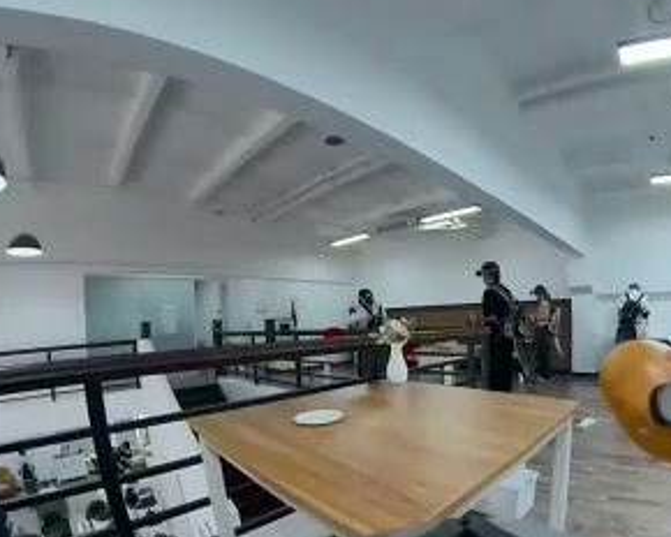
Next, the distance between the plate seen at x=318, y=415 and the food seen at x=639, y=394.
A: 1.06 metres
B: 0.49 metres
C: 2.29 metres
-> A
Which is closer to where the photo was taken from, the plate seen at x=318, y=415 or the food seen at x=639, y=394?
A: the plate
B: the food
-> B
How far is the surface at x=186, y=274 from me, looking through this camera?
A: 6.43 metres
B: 13.74 metres
-> A
From the camera, how far is the surface at x=167, y=290?
A: 4.28 metres
B: 6.34 metres
-> B
how much behind the surface at x=649, y=119 is the surface at x=413, y=281
A: 3.73 metres
B: 2.00 metres
-> A
What's the distance from my viewpoint to the surface at x=540, y=79?
A: 2.91 metres
B: 4.56 metres
C: 1.86 metres
D: 1.19 metres
-> A
